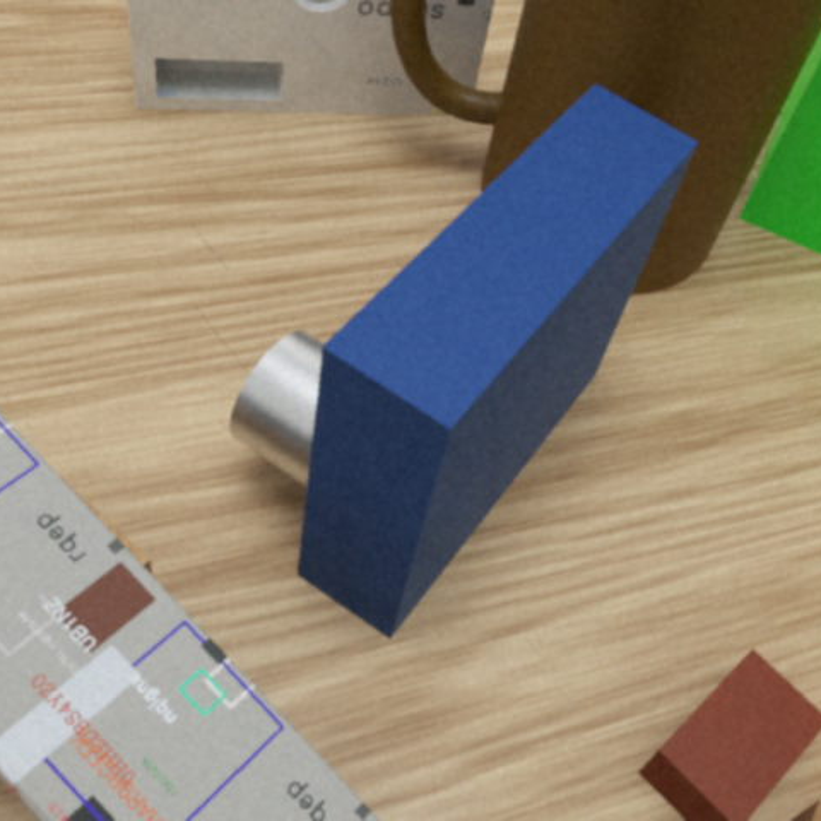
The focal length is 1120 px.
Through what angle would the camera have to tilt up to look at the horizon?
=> 54°
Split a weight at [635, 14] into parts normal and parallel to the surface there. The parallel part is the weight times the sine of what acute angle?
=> 90°
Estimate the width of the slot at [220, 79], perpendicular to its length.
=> 1.5 centimeters
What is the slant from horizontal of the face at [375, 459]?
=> 90°
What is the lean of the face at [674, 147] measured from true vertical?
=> 90°
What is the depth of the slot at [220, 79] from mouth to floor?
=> 1.3 centimeters
